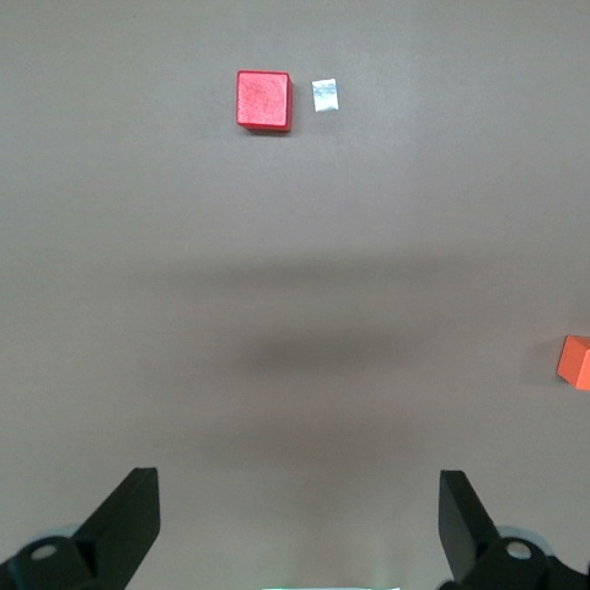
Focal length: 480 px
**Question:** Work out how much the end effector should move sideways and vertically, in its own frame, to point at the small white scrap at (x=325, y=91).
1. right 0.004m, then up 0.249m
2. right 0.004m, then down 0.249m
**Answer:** 1

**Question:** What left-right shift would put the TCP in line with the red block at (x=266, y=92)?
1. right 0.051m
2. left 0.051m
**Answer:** 2

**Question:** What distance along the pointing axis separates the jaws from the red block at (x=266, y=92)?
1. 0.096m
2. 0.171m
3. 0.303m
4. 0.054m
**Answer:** 3

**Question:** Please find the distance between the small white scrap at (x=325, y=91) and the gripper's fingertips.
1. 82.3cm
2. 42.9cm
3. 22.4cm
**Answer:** 2

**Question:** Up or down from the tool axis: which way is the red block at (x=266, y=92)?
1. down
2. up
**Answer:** 2

